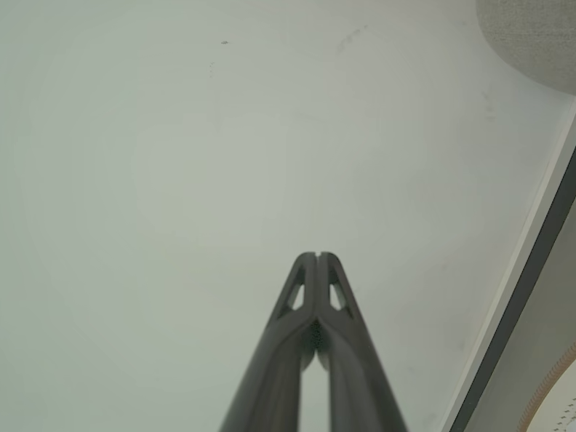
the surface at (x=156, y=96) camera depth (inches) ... 21
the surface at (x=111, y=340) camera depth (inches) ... 29
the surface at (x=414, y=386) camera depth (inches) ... 31
